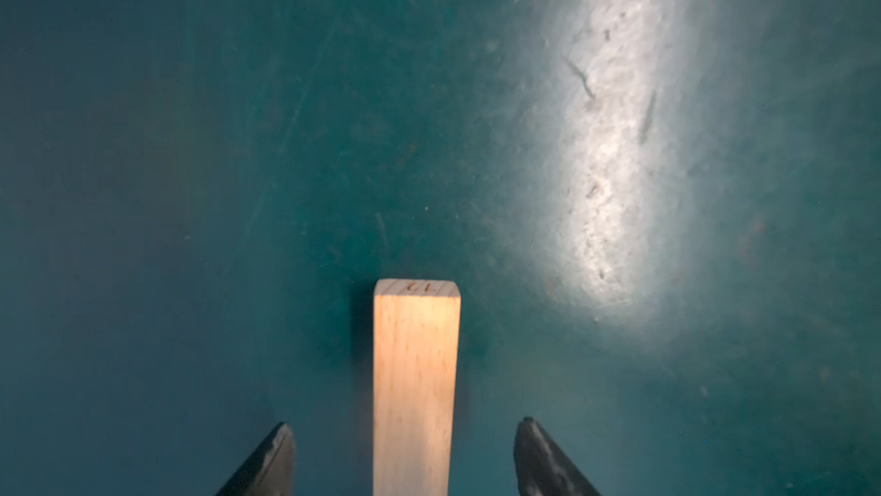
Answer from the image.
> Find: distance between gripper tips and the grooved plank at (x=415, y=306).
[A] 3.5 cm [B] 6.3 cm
A
